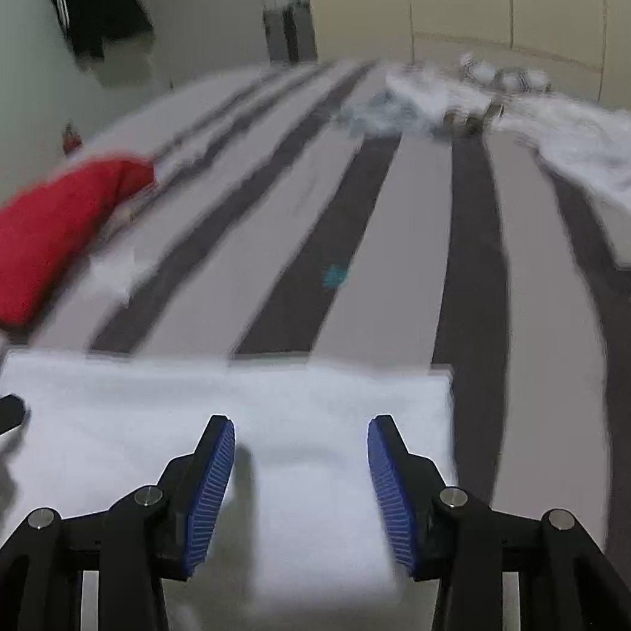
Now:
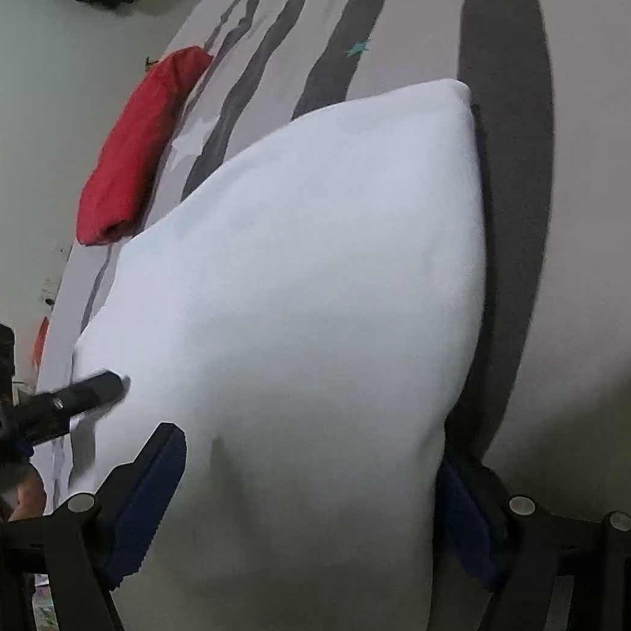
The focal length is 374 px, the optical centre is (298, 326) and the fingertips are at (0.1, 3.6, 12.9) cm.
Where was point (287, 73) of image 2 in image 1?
[248, 261]
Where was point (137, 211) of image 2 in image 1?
[28, 320]
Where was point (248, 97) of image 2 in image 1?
[194, 264]
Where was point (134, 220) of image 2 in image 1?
[21, 327]
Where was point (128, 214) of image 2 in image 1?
[18, 320]
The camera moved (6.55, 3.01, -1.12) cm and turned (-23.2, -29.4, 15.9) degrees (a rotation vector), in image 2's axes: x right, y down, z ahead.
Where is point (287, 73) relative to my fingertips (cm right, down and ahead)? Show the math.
Same point in image 1: (248, 261)
Lens distortion: noticeable, but triangulation still works here
Without the rotation = (248, 261) rotated by (23.2, 29.4, -15.9) degrees = (410, 62)
Disparity in x = 410 - 287 = 123 px
Pixels from centre = 410 - 298 = 112 px
Depth = (focal length × move right - pixels from centre × move ahead) / disparity = (374 × 6.55 - 112 × (-1.12)) / 123 = (2449.7 - (-125.44)) / 123 = 2575.14 / 123 = 20.9 cm
Right of the camera ≈ -0.7 cm
Down from the camera ≈ -17.0 cm
Offset = (right, down, depth) - fingertips = (-0.7, -17.0, 20.9) - (0.1, 3.6, 12.9) = (-0.8, -20.6, 8.0) cm
Would the fingertips close on that exact spot? no
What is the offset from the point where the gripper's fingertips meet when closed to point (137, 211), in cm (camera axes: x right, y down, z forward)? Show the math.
Same point in image 1: (28, 320)
Lens distortion: too large to triangulate
Estimated depth ≈ 30.6 cm
Right of the camera ≈ -14.6 cm
Down from the camera ≈ -10.4 cm
Offset = (right, down, depth) - fingertips = (-14.6, -10.4, 30.6) - (0.1, 3.6, 12.9) = (-14.7, -14.0, 17.7) cm
Would the fingertips close on that exact spot? no
